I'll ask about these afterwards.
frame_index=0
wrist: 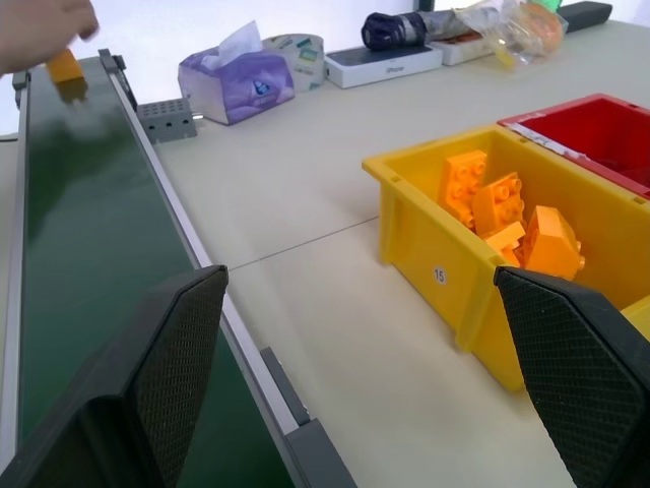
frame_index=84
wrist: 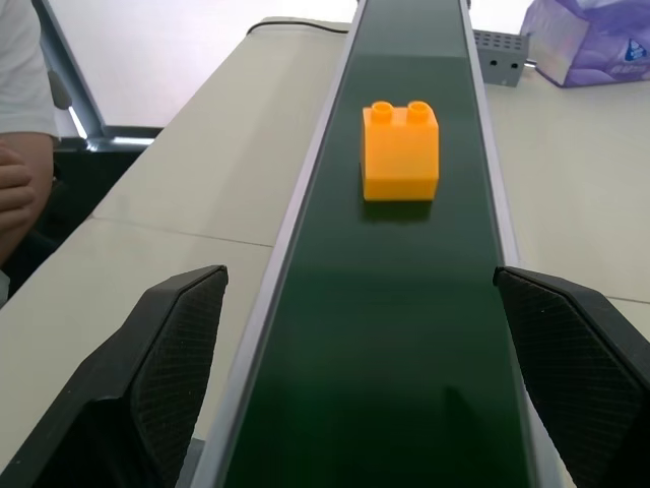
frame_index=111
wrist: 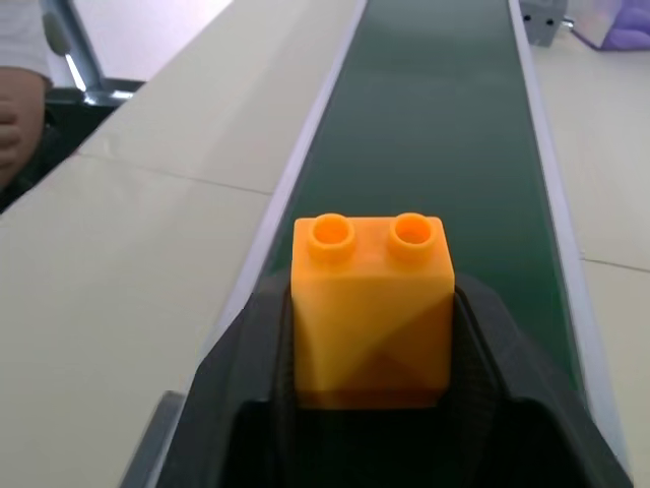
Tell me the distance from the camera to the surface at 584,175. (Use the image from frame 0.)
Seen from the camera, the surface at 584,175 lies at a depth of 25.1 centimetres.

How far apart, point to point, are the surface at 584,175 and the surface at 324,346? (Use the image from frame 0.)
The segment joining the surface at 584,175 and the surface at 324,346 has a length of 19.5 centimetres.

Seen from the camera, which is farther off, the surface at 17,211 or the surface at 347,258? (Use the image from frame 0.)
Of the surface at 17,211 and the surface at 347,258, the one with the larger depth is the surface at 347,258.

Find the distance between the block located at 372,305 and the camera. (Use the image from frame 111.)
The block located at 372,305 sits 7.8 centimetres from the camera.

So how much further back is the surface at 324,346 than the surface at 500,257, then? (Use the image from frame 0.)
Seen from the camera, the surface at 324,346 lies further off than the surface at 500,257 by about 5.0 centimetres.

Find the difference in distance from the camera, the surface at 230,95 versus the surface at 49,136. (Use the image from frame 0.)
Relative to the surface at 49,136, the surface at 230,95 is further back by 16.2 centimetres.

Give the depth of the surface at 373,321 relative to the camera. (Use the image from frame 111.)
The range from the camera to the surface at 373,321 is 7.9 centimetres.

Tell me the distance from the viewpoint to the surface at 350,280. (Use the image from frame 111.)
From the look of it, the surface at 350,280 is 7.7 centimetres from the camera.

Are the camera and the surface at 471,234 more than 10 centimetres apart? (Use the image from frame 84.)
Yes.

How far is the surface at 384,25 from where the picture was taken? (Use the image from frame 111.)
The surface at 384,25 lies at roughly 20.5 centimetres from the camera.

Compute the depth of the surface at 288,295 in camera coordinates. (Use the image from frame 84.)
The range from the camera to the surface at 288,295 is 13.9 centimetres.

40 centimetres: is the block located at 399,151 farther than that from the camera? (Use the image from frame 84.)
No.

